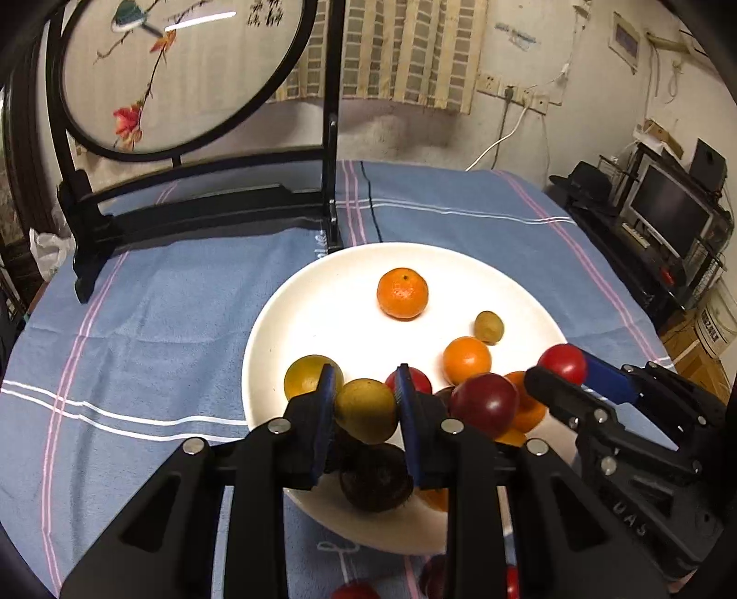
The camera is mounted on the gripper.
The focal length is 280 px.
Scanning the picture left to right like English text, which would you reach first, the small olive-green fruit at (x=489, y=327) or the yellow-green fruit at (x=366, y=410)?
Answer:
the yellow-green fruit
After exchanging the positions of the mandarin at (x=402, y=295) and the yellow-green fruit at (x=366, y=410), would the camera see the yellow-green fruit at (x=366, y=410) as the nearer of the two?
Answer:
no
Suppose the left side of the image were blacked out. Would the small olive-green fruit at (x=489, y=327) be hidden?
Answer:
no
